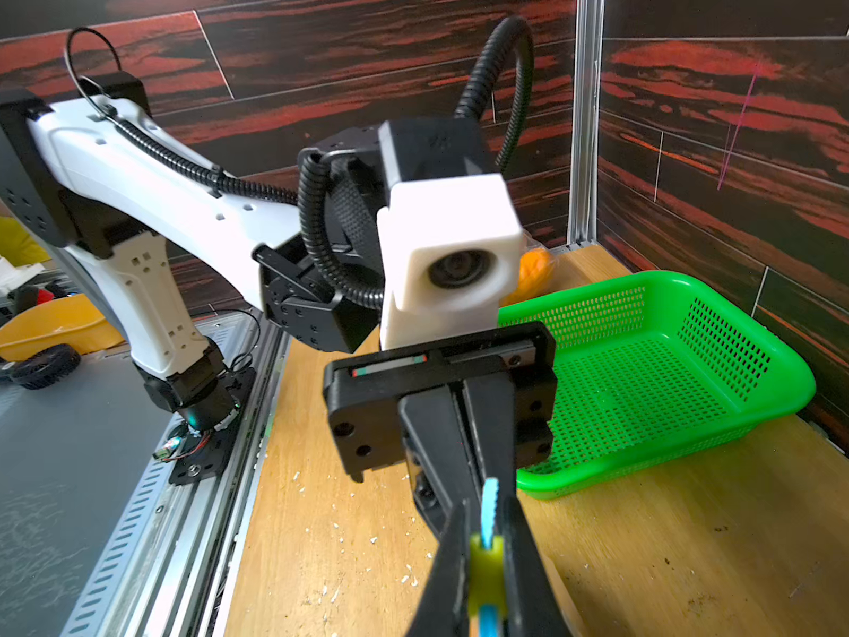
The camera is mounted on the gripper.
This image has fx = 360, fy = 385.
The blue strip at (488, 508) has a depth from the camera of 9.0 centimetres.
The up/down offset of the blue strip at (488, 508) from the tool axis, in the gripper's frame, is 0.7 centimetres up.
Measured at the fingertips, my distance to the yellow-green slider at (486, 567) is 1.7 centimetres.
